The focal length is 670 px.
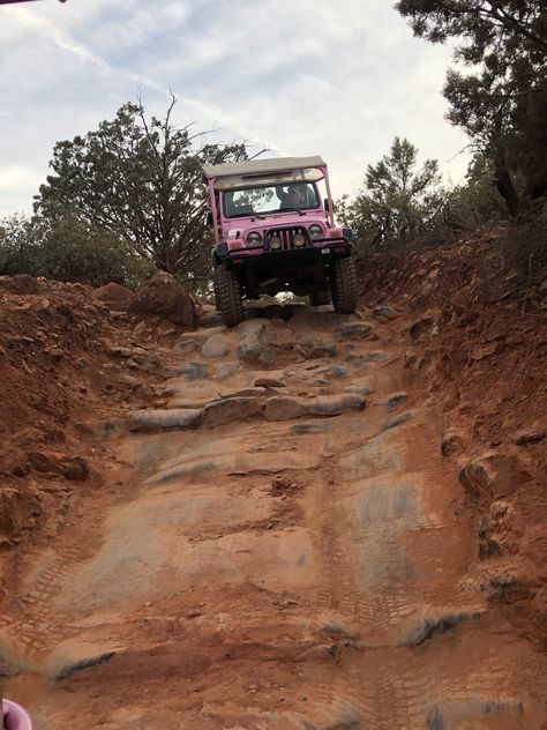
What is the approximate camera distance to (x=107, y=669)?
2883 mm

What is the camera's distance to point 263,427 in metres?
5.77

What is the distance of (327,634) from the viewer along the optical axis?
9.71ft

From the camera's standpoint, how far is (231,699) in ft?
8.63

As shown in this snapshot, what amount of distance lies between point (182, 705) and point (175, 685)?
0.46 feet

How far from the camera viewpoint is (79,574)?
12.5 ft

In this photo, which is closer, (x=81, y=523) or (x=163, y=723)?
(x=163, y=723)

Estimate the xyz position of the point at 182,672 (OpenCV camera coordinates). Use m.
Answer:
(-0.38, 1.31, 2.84)

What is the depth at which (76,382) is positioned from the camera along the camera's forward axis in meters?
6.60

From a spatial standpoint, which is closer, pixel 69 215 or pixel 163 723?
pixel 163 723

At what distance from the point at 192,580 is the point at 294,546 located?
0.62 meters

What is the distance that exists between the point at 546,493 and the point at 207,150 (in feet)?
56.6

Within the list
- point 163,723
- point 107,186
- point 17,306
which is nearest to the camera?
point 163,723

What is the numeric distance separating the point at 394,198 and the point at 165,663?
37.7 feet

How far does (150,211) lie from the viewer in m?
18.8

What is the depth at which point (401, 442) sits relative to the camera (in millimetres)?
5004

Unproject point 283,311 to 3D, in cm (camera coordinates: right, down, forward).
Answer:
(14, -77, 956)

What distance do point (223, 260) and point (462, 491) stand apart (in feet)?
17.4

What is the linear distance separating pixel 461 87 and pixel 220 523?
611 centimetres

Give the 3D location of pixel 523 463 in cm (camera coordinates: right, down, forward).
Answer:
(132, 52, 352)

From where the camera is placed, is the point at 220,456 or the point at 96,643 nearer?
the point at 96,643

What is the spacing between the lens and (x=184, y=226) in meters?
18.7

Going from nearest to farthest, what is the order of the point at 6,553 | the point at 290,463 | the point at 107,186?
the point at 6,553
the point at 290,463
the point at 107,186
